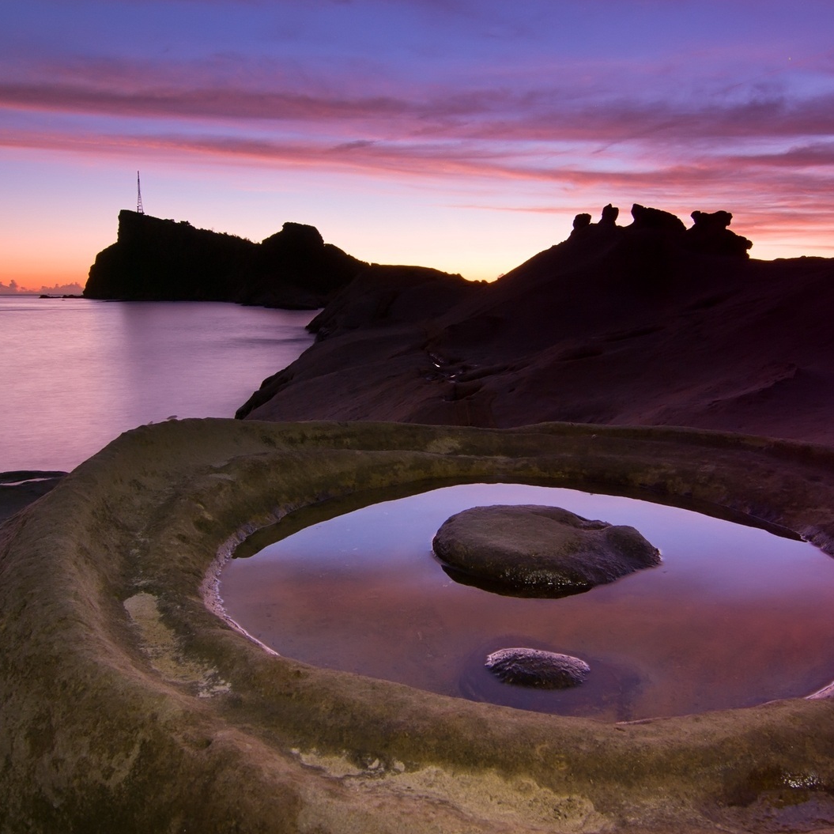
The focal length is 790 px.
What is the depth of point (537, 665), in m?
2.521
